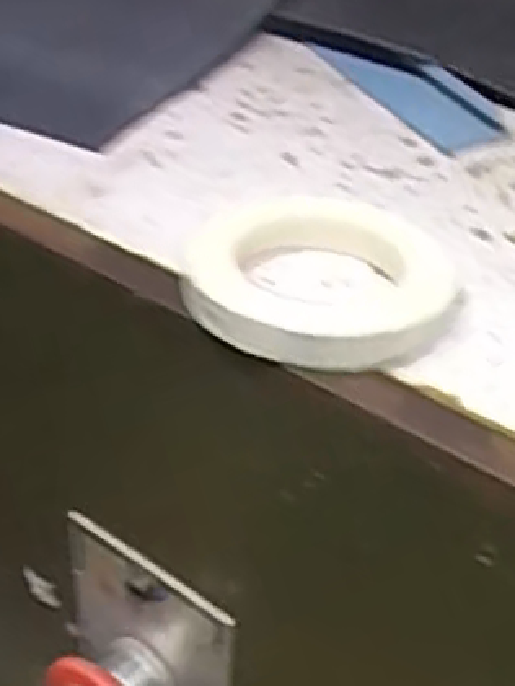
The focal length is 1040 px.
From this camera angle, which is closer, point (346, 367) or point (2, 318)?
point (346, 367)

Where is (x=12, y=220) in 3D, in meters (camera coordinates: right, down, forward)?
(-0.065, -0.032, 0.270)

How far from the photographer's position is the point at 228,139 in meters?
0.312

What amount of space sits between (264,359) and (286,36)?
0.599 feet

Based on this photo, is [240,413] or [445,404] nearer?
[445,404]

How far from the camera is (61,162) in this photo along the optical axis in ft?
0.980

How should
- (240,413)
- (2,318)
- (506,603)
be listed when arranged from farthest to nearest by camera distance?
(2,318), (240,413), (506,603)

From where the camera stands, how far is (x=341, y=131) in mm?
320

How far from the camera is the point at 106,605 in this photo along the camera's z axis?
323 mm

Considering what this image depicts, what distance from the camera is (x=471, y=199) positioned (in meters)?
0.291

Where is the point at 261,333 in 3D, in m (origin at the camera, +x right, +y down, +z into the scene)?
(0.001, -0.002, 0.223)

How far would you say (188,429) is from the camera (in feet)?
0.885

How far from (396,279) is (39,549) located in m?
0.166

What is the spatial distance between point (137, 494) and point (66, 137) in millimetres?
108

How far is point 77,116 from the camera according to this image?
0.312 metres

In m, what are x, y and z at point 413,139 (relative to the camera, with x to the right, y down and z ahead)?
(0.047, -0.062, 0.316)

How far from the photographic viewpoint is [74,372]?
28.2cm

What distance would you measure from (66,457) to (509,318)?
13.8 centimetres

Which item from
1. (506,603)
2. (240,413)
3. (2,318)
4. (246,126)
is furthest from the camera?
(246,126)

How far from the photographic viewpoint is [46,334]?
10.89 inches

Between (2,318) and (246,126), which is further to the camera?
(246,126)

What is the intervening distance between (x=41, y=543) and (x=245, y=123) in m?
0.151
